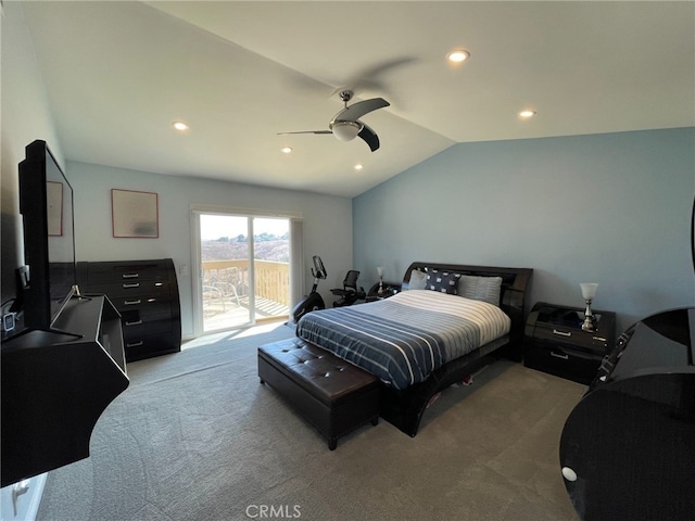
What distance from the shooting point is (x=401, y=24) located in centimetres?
156

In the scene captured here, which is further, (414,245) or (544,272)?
(414,245)

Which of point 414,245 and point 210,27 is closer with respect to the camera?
point 210,27

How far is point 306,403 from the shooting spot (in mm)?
2135

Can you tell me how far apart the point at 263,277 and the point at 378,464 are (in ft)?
13.4

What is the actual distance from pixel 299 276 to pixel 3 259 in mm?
4128

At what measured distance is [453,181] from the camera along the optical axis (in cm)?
429

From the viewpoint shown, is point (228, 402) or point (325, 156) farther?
point (325, 156)

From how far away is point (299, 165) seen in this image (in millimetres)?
4129

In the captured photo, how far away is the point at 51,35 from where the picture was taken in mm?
1765

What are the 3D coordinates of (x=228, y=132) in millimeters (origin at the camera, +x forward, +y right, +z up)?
(3066, -1287, 1381)

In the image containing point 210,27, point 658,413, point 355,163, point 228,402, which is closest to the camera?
point 658,413

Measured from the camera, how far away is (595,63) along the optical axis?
1718 millimetres

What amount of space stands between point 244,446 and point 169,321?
2.27 meters

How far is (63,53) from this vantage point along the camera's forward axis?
74.9 inches

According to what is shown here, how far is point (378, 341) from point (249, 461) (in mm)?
1198

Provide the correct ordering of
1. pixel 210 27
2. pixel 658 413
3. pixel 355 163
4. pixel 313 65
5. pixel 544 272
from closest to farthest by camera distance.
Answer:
pixel 658 413
pixel 210 27
pixel 313 65
pixel 544 272
pixel 355 163

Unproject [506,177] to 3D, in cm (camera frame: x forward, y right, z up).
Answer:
(376, 211, 110)

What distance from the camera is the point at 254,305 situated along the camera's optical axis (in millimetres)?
4844

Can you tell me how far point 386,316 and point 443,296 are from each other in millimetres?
1008

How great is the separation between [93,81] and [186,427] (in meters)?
2.75

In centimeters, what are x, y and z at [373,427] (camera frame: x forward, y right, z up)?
(220, 20, -129)

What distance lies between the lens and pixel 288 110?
276 centimetres
